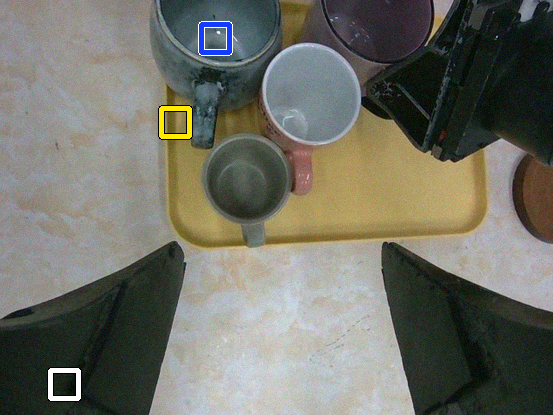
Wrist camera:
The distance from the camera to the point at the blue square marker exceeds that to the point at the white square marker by 22cm.
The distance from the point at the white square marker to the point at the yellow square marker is 25cm.
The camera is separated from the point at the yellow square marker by 29cm.
